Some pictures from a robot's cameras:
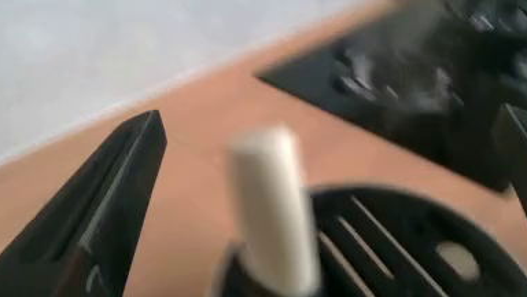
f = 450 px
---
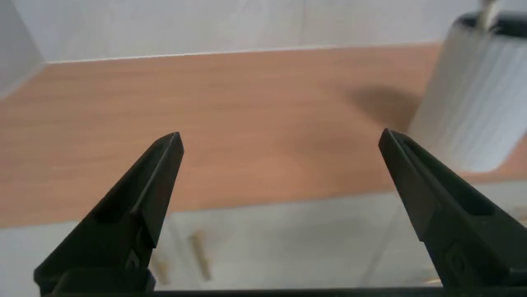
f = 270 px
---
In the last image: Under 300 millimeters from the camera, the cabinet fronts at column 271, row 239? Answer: nope
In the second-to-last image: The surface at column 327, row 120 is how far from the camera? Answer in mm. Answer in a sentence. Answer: It's roughly 580 millimeters from the lens.
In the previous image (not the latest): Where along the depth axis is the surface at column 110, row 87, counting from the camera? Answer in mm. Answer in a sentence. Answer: It's about 643 millimeters away.
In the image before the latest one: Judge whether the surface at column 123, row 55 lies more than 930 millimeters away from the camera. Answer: nope
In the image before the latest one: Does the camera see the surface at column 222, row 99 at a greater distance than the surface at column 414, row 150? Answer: yep
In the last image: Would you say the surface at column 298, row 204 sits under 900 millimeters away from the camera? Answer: yep
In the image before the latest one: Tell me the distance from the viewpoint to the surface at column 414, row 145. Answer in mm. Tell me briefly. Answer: Around 529 millimeters.
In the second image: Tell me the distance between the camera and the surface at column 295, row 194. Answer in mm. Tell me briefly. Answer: 402 millimeters, roughly.
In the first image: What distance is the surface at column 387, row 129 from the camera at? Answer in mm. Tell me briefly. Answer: 551 millimeters.
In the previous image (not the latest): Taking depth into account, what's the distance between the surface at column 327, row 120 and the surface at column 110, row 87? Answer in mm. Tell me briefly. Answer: About 309 millimeters apart.
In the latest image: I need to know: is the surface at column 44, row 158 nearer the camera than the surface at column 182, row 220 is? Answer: nope
